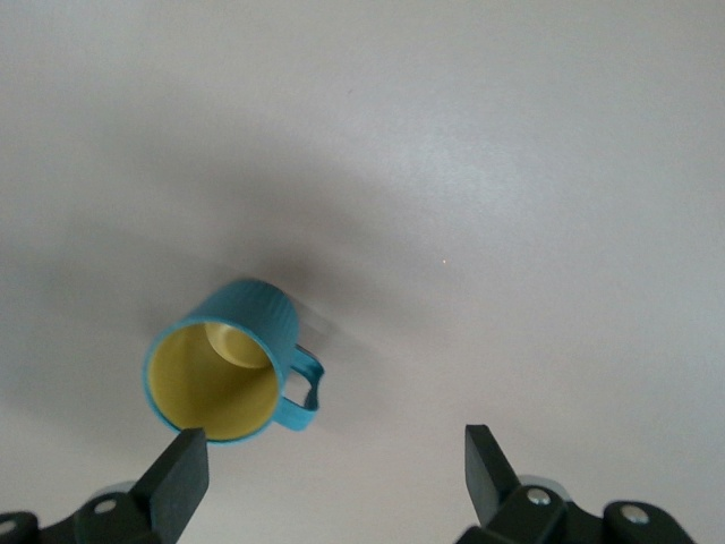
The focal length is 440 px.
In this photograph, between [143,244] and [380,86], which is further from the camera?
[143,244]

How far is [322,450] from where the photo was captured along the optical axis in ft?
1.19

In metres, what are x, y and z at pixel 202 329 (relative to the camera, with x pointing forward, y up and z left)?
(0.331, -0.042, 0.124)

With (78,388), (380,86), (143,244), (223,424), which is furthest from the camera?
(78,388)

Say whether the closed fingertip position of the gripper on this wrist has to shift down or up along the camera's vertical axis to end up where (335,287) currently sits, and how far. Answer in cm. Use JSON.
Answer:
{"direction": "up", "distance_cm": 5.0}

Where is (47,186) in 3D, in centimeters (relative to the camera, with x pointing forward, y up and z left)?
(31.2, 6.3, 22.9)

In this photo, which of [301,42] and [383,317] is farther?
[383,317]

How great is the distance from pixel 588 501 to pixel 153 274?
40.5cm

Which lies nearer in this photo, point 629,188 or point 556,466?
point 629,188

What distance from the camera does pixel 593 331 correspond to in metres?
0.34

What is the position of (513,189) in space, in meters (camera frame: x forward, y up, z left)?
(0.313, 0.060, -0.106)

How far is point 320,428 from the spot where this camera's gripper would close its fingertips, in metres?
0.21

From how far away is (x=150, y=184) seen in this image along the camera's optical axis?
31.2 centimetres

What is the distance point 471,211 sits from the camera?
12.45 inches

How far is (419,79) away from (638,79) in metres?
0.15

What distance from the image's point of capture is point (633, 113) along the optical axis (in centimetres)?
30.0

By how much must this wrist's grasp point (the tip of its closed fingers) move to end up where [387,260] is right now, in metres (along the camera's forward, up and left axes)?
(0.161, 0.070, -0.028)

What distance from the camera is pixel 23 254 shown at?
0.32m

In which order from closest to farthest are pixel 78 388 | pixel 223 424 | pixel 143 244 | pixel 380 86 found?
pixel 223 424 → pixel 380 86 → pixel 143 244 → pixel 78 388

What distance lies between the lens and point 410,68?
29.4cm

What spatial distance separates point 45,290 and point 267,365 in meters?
0.18

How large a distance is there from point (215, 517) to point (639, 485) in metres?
0.37

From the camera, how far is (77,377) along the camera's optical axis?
0.35 metres

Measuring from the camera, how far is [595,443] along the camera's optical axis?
14.23 inches

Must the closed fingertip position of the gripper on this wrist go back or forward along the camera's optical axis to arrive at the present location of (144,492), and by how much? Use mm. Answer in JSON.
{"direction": "back", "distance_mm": 50}

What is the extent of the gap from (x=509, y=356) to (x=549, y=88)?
197 millimetres

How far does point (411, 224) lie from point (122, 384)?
10.31 inches
